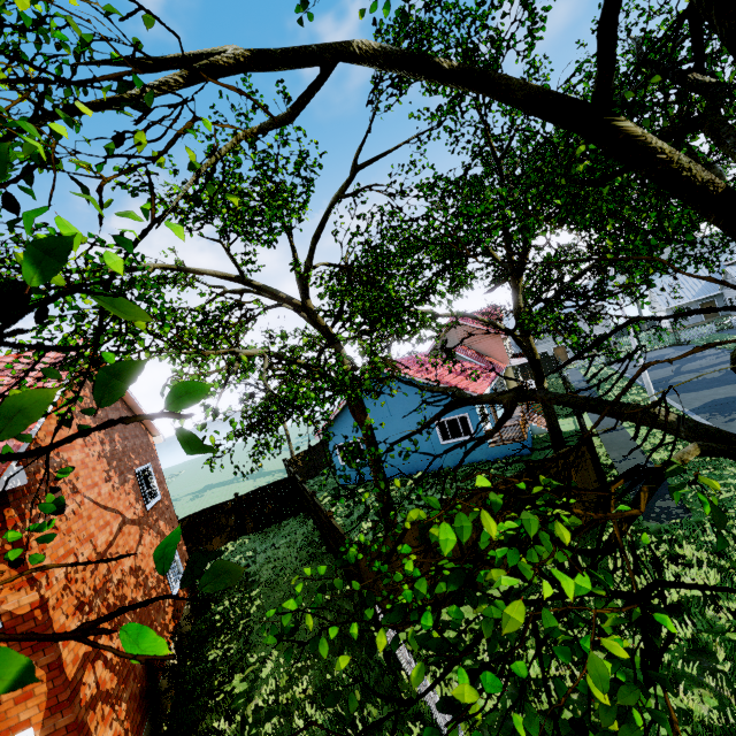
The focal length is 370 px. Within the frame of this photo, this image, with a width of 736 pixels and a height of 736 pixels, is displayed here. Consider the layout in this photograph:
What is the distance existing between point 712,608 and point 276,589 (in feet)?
39.8

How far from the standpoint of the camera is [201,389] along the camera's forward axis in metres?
1.01

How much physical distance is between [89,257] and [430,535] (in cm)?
526

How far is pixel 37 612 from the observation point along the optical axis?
587 cm

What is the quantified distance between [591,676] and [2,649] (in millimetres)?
1926

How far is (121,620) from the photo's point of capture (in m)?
8.26

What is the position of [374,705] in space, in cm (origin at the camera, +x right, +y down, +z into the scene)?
(13, 691, 753)

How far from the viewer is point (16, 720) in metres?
5.64

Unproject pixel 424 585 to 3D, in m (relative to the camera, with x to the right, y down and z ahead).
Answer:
(0.36, 1.40, 2.36)

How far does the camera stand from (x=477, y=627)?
8.74 meters

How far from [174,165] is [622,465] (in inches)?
707

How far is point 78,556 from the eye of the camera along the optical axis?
7.39 metres

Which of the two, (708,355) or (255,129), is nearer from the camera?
(255,129)

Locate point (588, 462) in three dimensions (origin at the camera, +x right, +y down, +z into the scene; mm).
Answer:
(7004, 3017, 11703)

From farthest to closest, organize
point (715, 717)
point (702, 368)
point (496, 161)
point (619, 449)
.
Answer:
point (702, 368) > point (619, 449) > point (496, 161) > point (715, 717)

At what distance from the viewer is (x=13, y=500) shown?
19.8ft

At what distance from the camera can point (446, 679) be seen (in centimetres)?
757

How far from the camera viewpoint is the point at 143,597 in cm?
975

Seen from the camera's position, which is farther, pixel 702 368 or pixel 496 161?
pixel 702 368

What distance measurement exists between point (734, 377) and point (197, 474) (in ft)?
217

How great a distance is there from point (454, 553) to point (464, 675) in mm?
8450

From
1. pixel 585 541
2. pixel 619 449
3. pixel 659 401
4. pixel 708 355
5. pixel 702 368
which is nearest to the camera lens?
pixel 659 401
